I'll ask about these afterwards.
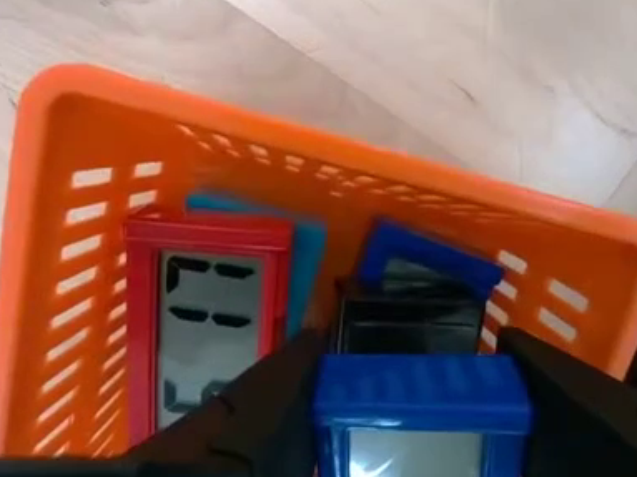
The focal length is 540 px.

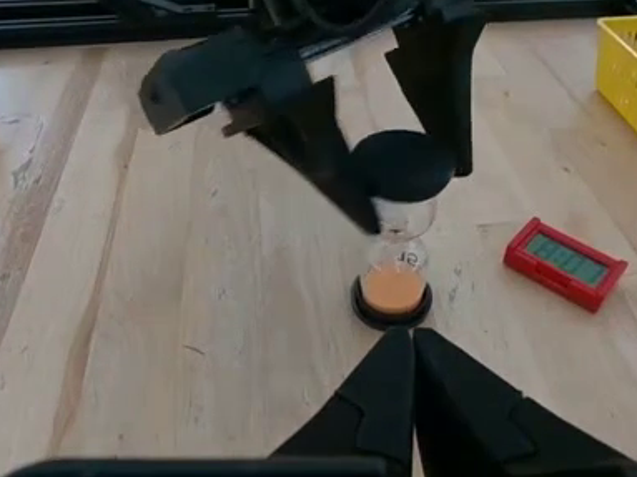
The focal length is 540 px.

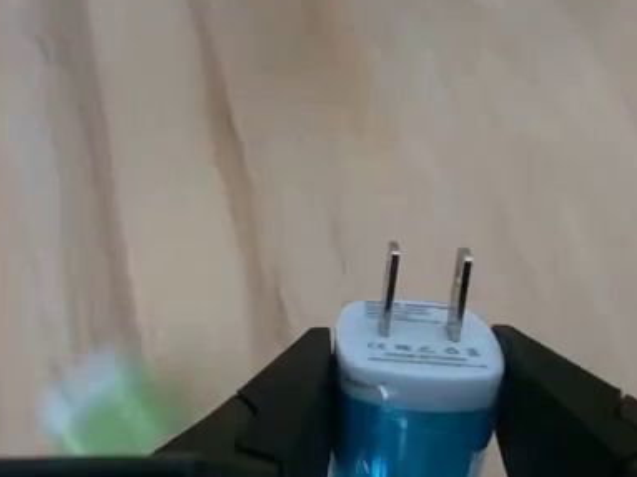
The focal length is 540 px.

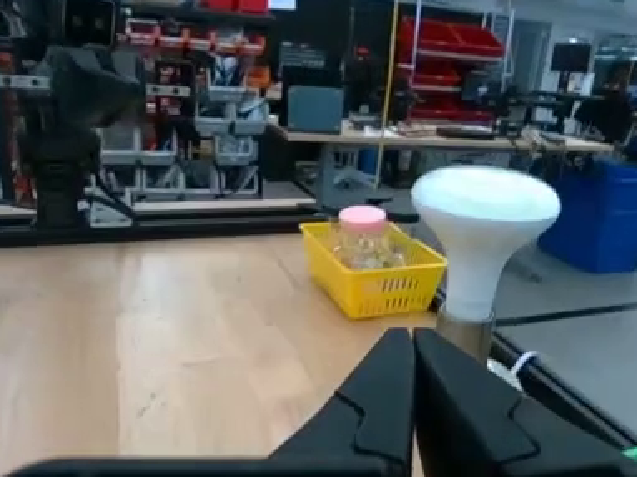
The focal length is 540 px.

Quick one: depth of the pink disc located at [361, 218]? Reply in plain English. The pink disc located at [361, 218] has a depth from the camera of 0.574 m.
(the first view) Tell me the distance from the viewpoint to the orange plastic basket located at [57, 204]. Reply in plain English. From the lens, the orange plastic basket located at [57, 204] is about 0.100 m away.
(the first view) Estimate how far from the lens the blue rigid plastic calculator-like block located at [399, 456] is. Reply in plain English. The range from the camera to the blue rigid plastic calculator-like block located at [399, 456] is 0.085 m.
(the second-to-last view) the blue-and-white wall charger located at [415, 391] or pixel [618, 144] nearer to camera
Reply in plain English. Of the blue-and-white wall charger located at [415, 391] and pixel [618, 144], nearest the camera position is the blue-and-white wall charger located at [415, 391].
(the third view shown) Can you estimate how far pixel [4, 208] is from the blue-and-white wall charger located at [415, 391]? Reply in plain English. The 3D distance between the blue-and-white wall charger located at [415, 391] and pixel [4, 208] comes to 0.168 m.
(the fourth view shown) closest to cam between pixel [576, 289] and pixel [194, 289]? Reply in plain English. The nearer to the camera, of pixel [576, 289] and pixel [194, 289], is pixel [194, 289].
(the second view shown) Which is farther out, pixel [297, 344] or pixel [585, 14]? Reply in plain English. Ranking pixel [297, 344] and pixel [585, 14] by depth, the farther comes out as pixel [585, 14].
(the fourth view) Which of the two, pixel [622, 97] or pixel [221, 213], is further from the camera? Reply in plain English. Between pixel [622, 97] and pixel [221, 213], the one lying at greater depth is pixel [622, 97].
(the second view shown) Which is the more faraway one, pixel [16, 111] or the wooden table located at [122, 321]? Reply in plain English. Of pixel [16, 111] and the wooden table located at [122, 321], the more remote from the camera is pixel [16, 111].
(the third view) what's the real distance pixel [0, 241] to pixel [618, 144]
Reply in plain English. The direct distance between pixel [0, 241] and pixel [618, 144] works out to 0.218 m.
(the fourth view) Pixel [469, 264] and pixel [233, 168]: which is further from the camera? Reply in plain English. Seen from the camera, of pixel [469, 264] and pixel [233, 168] the further one is pixel [233, 168].
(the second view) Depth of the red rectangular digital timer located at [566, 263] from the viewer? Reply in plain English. Seen from the camera, the red rectangular digital timer located at [566, 263] lies at a depth of 0.311 m.
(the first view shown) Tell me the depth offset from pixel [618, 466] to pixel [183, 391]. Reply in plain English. The distance from the camera to pixel [183, 391] minus the distance to pixel [618, 466] comes out to 0.060 m.
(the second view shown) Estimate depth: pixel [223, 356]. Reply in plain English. Along the camera's viewing axis, pixel [223, 356] is 0.289 m out.
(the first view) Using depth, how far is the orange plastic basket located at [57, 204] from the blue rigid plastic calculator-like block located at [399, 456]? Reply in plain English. The real-world distance between the orange plastic basket located at [57, 204] and the blue rigid plastic calculator-like block located at [399, 456] is approximately 0.074 m.
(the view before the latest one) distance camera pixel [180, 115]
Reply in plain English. The distance from the camera to pixel [180, 115] is 0.203 m.
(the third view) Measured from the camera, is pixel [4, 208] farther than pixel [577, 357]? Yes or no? Yes.
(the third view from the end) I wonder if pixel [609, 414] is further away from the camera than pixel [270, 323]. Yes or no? No.
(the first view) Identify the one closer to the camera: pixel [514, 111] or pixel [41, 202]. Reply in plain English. Comparing pixel [514, 111] and pixel [41, 202], the smaller distance from the camera belongs to pixel [41, 202].
